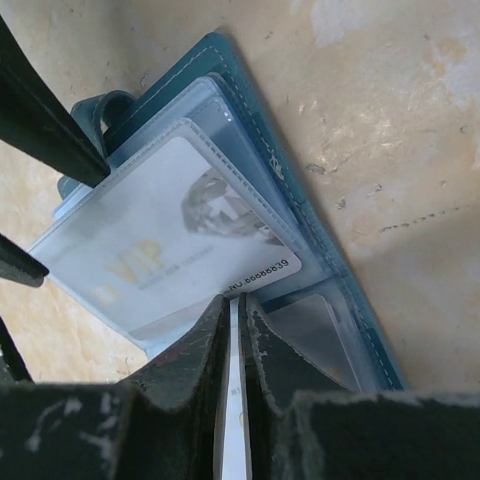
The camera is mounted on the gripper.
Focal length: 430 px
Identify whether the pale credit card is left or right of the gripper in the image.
left
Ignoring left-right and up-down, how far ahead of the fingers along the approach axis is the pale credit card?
approx. 0.6 cm
